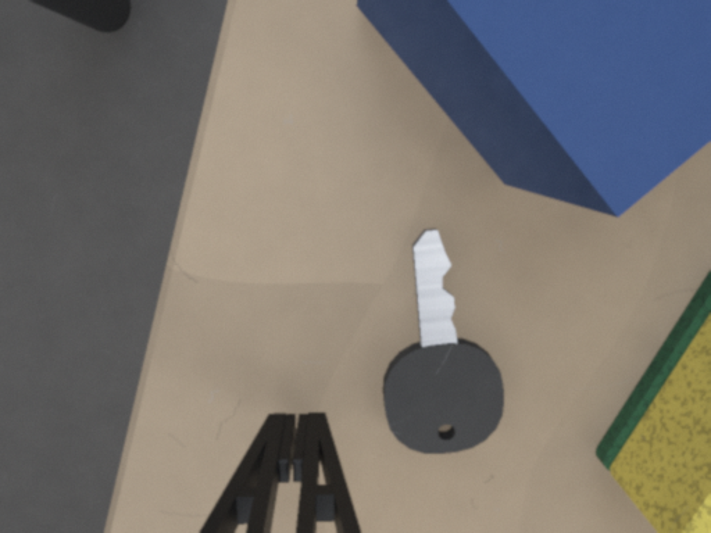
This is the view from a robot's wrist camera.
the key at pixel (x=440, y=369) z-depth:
11 centimetres
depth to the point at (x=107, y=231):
98 centimetres
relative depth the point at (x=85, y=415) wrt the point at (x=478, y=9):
101 centimetres
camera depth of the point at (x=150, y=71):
92 centimetres
